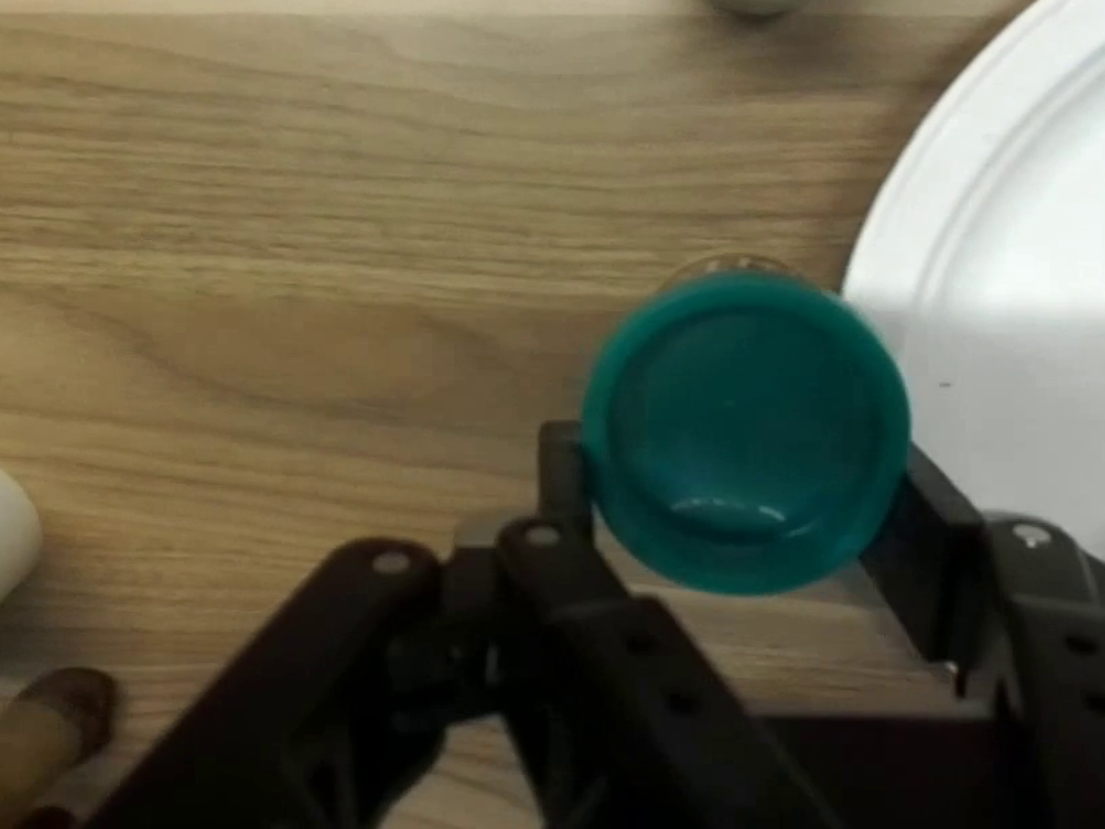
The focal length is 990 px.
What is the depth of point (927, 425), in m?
0.249
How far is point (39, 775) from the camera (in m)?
0.290
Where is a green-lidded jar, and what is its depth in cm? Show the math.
Location: (747, 415)
Edges: (603, 346), (882, 517)
Apparent span = √((882 - 603)² + (517 - 346)²) = 327 px
Real span ≈ 5.0 cm
Depth = focal length × real span / apparent span = 990 × 5.0 / 327 = 15.1 cm
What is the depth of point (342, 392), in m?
0.279
